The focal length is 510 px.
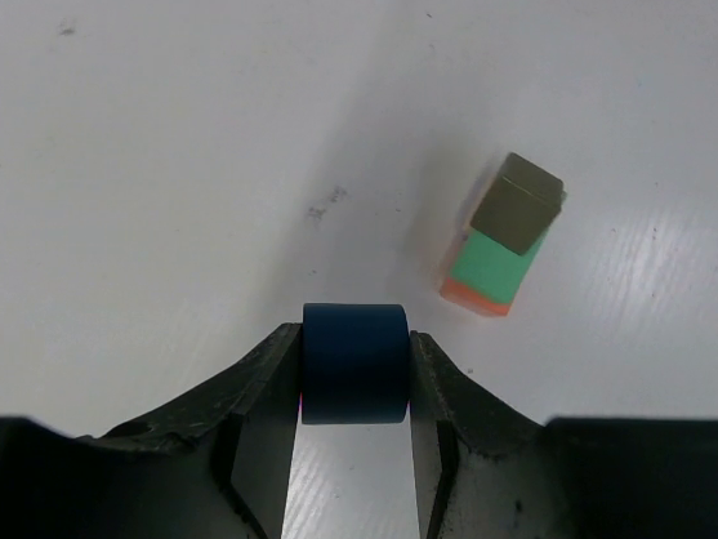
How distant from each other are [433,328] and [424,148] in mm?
96

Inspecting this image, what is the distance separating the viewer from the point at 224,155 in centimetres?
27.2

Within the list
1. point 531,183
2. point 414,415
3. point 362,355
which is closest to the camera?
point 414,415

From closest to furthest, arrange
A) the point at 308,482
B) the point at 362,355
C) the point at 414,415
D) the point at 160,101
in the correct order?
the point at 414,415 < the point at 362,355 < the point at 308,482 < the point at 160,101

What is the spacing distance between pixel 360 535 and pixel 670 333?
7.73 inches

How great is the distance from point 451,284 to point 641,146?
140mm

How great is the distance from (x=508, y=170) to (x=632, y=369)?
13.6 cm

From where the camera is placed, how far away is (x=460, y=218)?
27.0cm

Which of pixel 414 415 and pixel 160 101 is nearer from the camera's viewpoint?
pixel 414 415

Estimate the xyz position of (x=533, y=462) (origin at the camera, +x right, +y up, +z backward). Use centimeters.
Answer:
(1.5, -1.6, -4.1)

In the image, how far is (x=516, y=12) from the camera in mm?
284

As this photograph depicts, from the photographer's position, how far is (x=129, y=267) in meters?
0.264

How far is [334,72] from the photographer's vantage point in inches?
10.95

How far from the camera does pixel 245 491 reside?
0.084 metres

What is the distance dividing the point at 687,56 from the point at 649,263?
0.122m

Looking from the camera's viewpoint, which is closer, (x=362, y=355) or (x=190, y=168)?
(x=362, y=355)

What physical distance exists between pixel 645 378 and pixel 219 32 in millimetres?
295

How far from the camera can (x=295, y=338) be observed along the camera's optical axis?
136 millimetres

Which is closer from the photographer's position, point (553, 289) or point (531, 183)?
point (531, 183)

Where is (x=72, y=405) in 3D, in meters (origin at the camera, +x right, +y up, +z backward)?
(-0.145, -0.069, -0.256)

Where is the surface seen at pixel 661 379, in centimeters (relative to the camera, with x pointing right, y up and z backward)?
(16.2, -5.9, -26.2)

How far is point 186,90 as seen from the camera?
0.275 m

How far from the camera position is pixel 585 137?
27.7 centimetres
